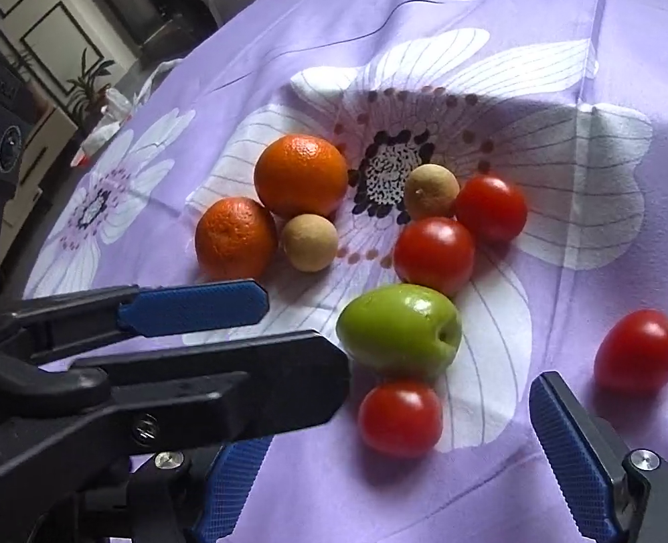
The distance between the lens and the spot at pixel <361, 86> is 0.211 m.
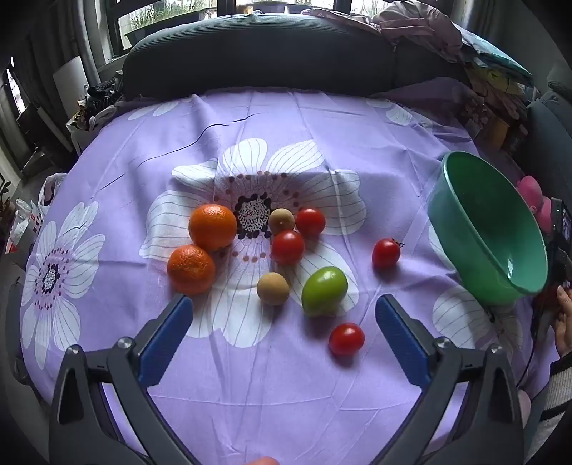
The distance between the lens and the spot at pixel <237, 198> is 0.224 m.
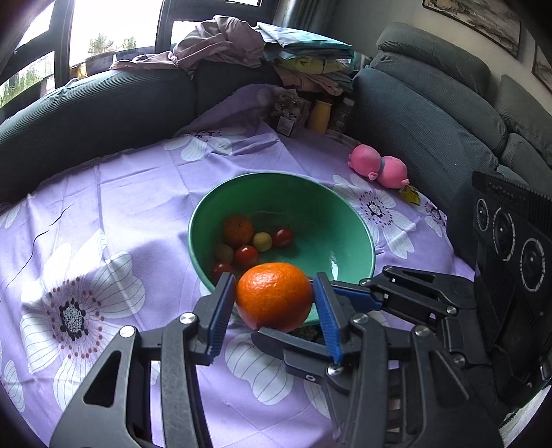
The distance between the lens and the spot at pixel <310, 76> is 0.576 m.
